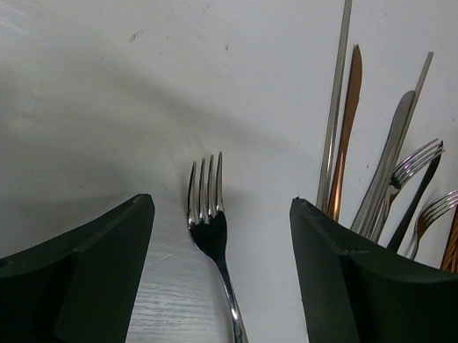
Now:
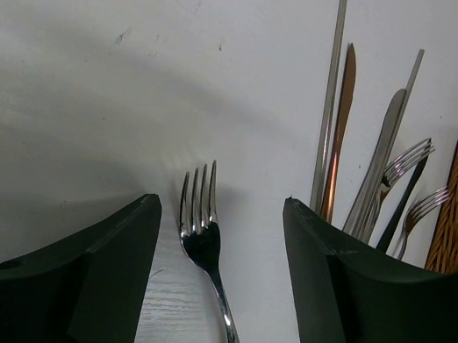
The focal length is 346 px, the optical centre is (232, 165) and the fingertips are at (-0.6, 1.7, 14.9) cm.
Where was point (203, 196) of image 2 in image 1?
[210, 185]
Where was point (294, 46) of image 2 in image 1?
[299, 46]
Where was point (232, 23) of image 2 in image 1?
[238, 25]
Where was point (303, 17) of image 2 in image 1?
[308, 20]
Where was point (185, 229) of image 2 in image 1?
[193, 216]
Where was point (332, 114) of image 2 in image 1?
[338, 114]
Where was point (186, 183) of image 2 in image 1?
[193, 172]
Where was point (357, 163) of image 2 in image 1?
[365, 162]
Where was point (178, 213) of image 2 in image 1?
[186, 200]
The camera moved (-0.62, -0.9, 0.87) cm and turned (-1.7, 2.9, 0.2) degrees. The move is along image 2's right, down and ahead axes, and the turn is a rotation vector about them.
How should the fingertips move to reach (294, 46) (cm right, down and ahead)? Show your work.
Same point in image 1: (299, 46)
Lens distortion: small
Without the rotation = (299, 46) rotated by (1.7, -2.9, -0.2) degrees = (281, 35)
Disparity in x = 281 - 294 = -13 px
Pixels from centre = 281 - 232 = 49 px
Depth = (focal length × move right - pixels from centre × move ahead) / disparity = (346 × (-0.62) - 49 × 0.87) / (-13) = (-214.52 - 42.63) / (-13) = -257.15 / (-13) = 19.8 cm
Right of the camera = (x - centre x) × depth / focal length = (294 - 232) × 19.8 / 346 = 3.5 cm
Down from the camera = (y - centre y) × depth / focal length = (46 - 165) × 19.8 / 346 = -6.8 cm
From the fingertips = (right, down, depth) - fingertips = (3.5, -6.8, 19.8) - (-0.6, 1.7, 14.9) = (4.1, -8.5, 4.9) cm
Between the fingers? no
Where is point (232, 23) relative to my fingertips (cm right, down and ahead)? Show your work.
Same point in image 1: (238, 25)
Lens distortion: small
Without the rotation = (238, 25) rotated by (1.7, -2.9, -0.2) degrees = (220, 13)
Disparity in x = 220 - 232 = -12 px
Pixels from centre = 220 - 232 = -12 px
Depth = (focal length × move right - pixels from centre × move ahead) / disparity = (346 × (-0.62) - (-12) × 0.87) / (-12) = (-214.52 - (-10.44)) / (-12) = -204.08 / (-12) = 17.0 cm
Right of the camera = (x - centre x) × depth / focal length = (232 - 232) × 17.0 / 346 = 0.0 cm
Down from the camera = (y - centre y) × depth / focal length = (23 - 165) × 17.0 / 346 = -7.0 cm
From the fingertips = (right, down, depth) - fingertips = (0.0, -7.0, 17.0) - (-0.6, 1.7, 14.9) = (0.6, -8.7, 2.1) cm
Between the fingers? no
